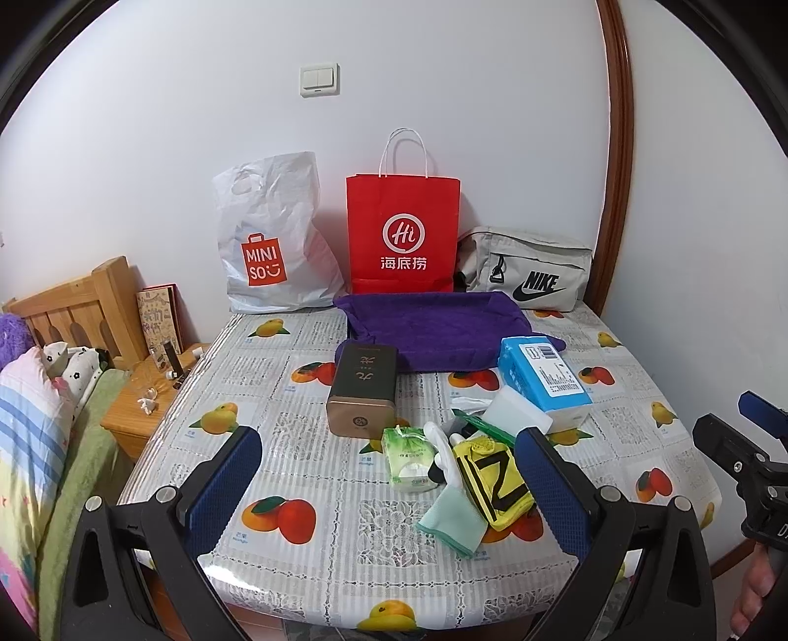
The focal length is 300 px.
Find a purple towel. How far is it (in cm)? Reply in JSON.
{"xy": [439, 332], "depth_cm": 56.4}
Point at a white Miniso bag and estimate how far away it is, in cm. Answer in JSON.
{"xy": [280, 266], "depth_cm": 53.2}
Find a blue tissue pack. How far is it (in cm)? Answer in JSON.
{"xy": [532, 366], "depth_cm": 39.9}
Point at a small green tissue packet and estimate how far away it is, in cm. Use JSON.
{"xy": [409, 452], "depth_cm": 31.9}
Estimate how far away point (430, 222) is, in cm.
57.5
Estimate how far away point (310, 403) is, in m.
0.42
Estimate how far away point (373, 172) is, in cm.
62.2
